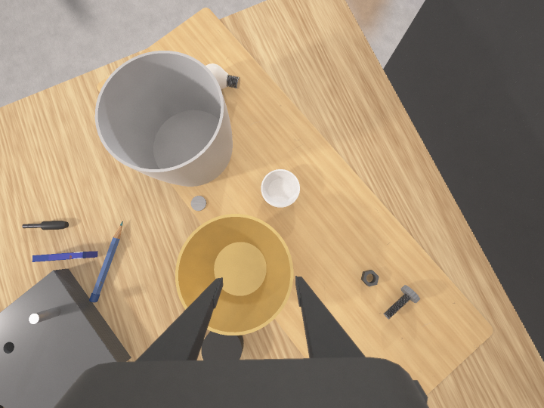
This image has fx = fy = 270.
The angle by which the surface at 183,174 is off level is 88 deg.
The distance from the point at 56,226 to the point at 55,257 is 4.9 centimeters.
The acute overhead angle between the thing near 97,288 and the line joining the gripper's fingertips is 73 deg.
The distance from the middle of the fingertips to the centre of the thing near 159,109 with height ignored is 19.8 centimeters.
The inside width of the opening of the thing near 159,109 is 13.2 centimeters.
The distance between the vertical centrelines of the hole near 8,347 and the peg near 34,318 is 7.1 centimeters.
